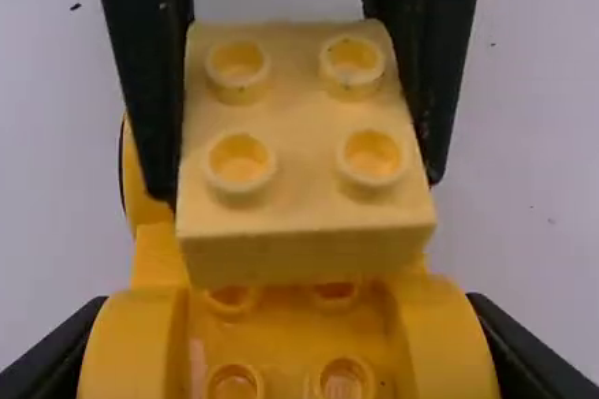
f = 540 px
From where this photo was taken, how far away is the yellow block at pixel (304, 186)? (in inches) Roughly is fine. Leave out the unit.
3
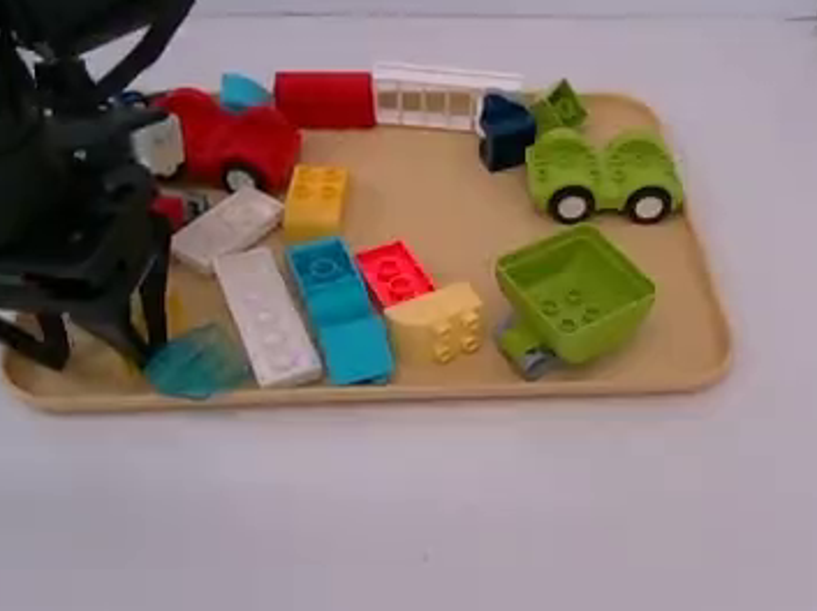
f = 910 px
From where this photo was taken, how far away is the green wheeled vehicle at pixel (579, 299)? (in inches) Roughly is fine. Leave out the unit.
19
